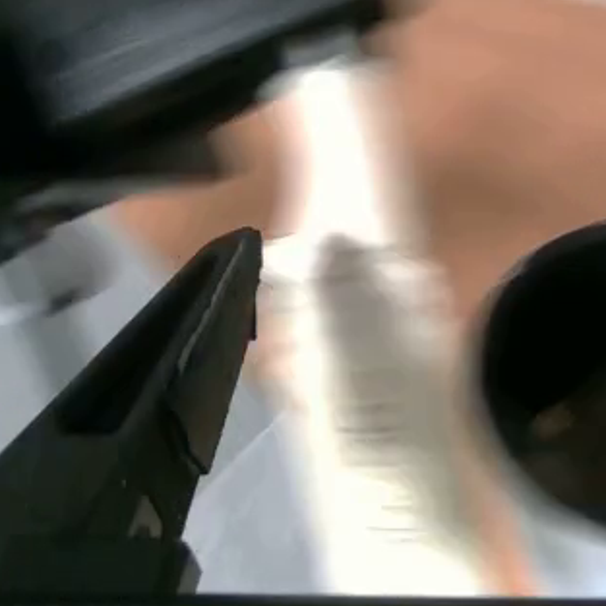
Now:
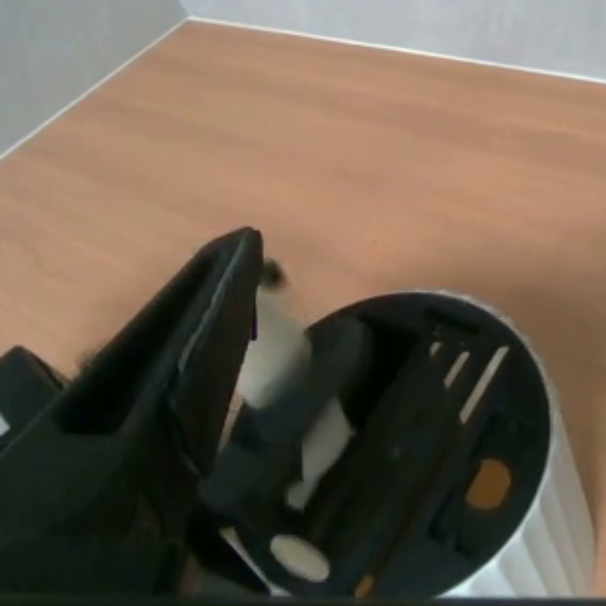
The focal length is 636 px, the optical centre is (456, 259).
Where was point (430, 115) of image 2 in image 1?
[595, 62]
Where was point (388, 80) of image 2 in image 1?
[548, 23]
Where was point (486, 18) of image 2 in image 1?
out of view
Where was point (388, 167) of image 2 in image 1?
[548, 112]
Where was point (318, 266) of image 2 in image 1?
[472, 204]
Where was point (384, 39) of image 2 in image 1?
out of view
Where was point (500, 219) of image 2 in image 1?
out of view
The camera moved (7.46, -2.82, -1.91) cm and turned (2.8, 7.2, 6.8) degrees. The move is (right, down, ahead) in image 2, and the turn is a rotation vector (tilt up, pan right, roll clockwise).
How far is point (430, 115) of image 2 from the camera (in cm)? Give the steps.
In image 1: (595, 62)
Lens distortion: small
With the camera's turn undone = (595, 62) rotated by (-2.8, -7.2, -6.8) degrees = (490, 89)
Parallax in x = 490 - 430 = 60 px
Pixels from centre = 490 - 456 = 34 px
Depth = (focal length × move right - pixels from centre × move ahead) / parallax = (636 × 7.46 - 34 × (-1.91)) / 60 = (4744.56 - (-64.94)) / 60 = 4809.5 / 60 = 80.2 cm
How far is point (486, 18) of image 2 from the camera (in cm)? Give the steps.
In image 1: out of view, so can't triangulate
Depth ≈ 77.4 cm
